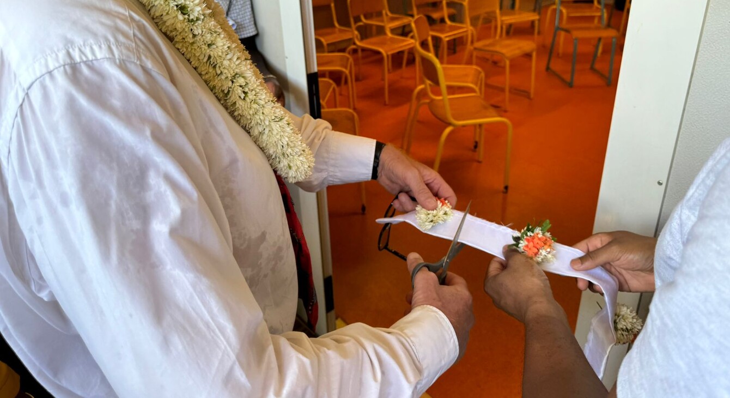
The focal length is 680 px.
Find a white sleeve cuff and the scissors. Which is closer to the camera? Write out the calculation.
White sleeve cuff: at (430, 342), depth ≈ 101.2 cm
Scissors: at (446, 258), depth ≈ 118.2 cm
Compare the depths: 101.2 < 118.2
Answer: white sleeve cuff
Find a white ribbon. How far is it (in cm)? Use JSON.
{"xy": [560, 267], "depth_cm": 116.4}
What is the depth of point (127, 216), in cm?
78.2
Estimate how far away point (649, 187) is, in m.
1.102
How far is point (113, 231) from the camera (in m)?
0.776
